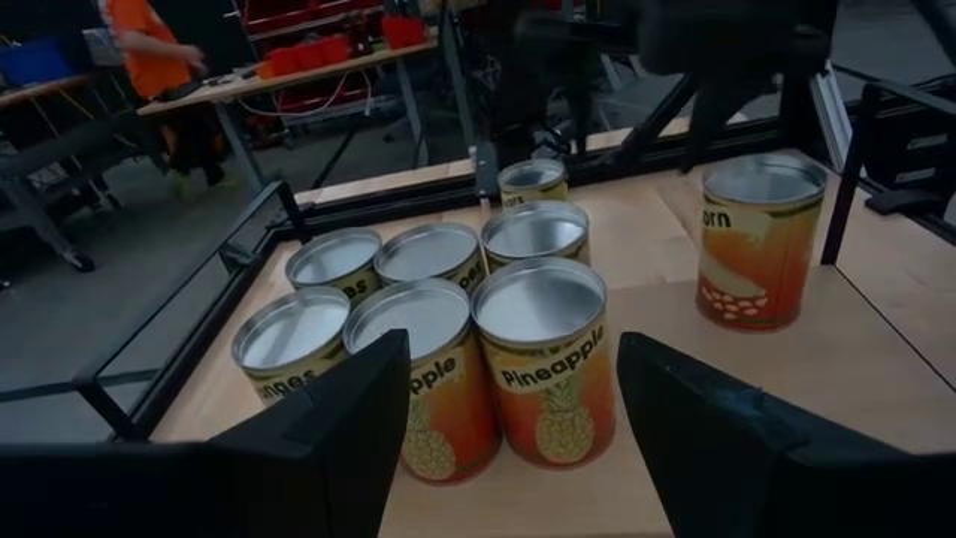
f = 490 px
length the Corn can located at 761,238 please
I need it in cm. Answer in a sentence.
It's 11.5 centimeters long.
